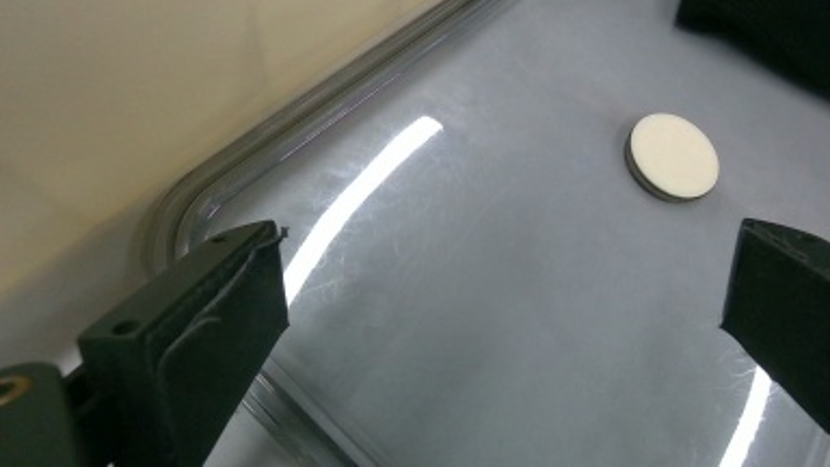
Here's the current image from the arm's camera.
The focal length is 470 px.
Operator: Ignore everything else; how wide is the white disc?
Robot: 3.6 cm
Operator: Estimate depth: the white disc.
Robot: 17.2 cm
